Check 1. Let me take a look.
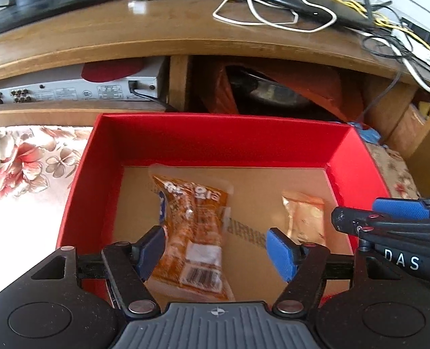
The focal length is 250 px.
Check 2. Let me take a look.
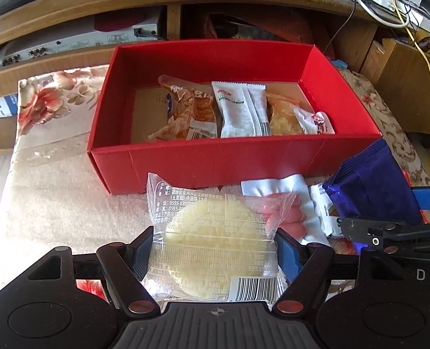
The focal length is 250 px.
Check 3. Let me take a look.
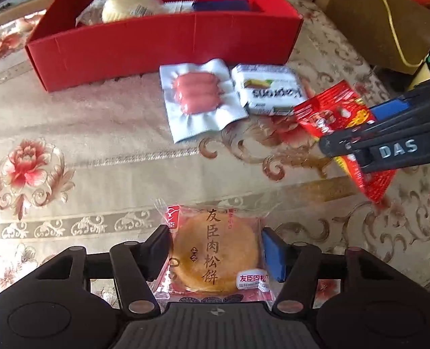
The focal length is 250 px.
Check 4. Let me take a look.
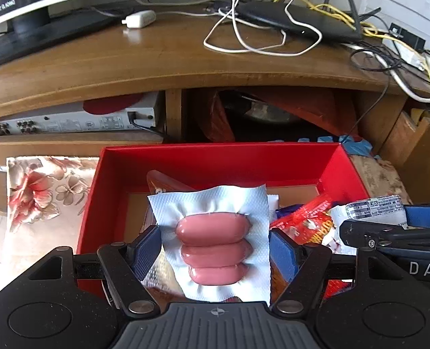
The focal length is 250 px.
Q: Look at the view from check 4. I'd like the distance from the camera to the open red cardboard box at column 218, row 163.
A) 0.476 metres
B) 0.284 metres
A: B)
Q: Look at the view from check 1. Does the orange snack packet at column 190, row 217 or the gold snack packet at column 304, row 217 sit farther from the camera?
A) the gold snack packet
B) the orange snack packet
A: A)
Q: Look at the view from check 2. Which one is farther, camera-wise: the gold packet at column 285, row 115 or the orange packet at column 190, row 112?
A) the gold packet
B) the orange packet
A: A)
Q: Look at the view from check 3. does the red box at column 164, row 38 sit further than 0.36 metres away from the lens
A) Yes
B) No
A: B)
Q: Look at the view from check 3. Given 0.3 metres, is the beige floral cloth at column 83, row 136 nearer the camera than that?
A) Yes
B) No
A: A)
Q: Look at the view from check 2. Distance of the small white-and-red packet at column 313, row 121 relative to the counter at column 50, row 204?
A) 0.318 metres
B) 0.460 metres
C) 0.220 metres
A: A)
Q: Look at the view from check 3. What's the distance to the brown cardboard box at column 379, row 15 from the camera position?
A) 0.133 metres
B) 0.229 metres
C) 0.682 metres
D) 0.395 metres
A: D)
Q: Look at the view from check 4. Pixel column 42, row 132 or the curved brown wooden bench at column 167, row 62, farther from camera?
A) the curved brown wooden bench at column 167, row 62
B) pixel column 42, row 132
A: B)
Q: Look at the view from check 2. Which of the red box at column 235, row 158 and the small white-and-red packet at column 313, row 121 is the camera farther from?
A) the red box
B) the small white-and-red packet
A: B)
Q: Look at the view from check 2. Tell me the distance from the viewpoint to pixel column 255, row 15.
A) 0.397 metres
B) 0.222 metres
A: A)
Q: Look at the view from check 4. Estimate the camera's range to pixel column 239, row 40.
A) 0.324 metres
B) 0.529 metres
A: A)
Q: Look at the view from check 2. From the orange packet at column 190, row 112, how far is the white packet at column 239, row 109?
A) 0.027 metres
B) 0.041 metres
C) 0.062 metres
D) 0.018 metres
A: C)
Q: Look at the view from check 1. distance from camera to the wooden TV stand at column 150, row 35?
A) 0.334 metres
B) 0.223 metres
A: B)
